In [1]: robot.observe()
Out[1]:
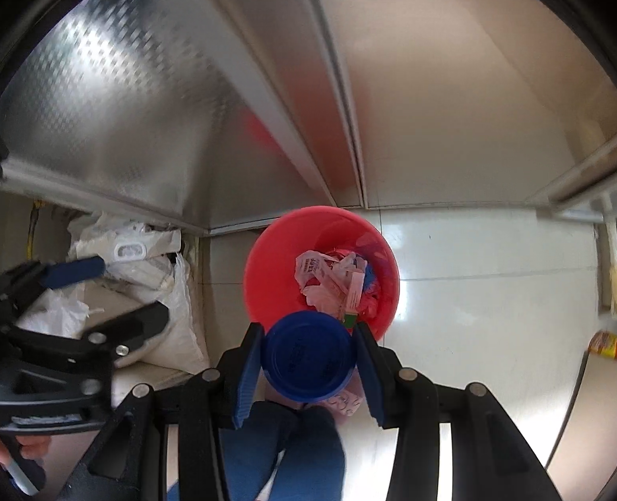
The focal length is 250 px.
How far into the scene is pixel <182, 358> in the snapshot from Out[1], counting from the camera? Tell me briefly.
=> Roughly 46.2 cm from the viewpoint.
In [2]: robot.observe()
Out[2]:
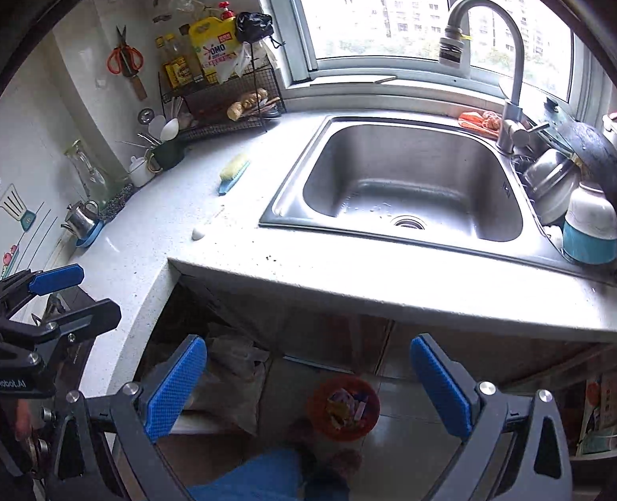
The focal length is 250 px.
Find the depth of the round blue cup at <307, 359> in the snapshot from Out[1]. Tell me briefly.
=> Maybe 9.9 cm.
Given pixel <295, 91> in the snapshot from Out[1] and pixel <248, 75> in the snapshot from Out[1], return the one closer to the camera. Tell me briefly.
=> Pixel <248, 75> in the snapshot from Out[1] is in front.
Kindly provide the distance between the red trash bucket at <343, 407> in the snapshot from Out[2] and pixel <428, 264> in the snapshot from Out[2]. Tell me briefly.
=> 72.3 cm or so.
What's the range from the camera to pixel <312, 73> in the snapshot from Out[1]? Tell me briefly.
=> 14.6 cm from the camera.
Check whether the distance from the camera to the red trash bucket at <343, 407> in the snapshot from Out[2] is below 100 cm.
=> Yes.
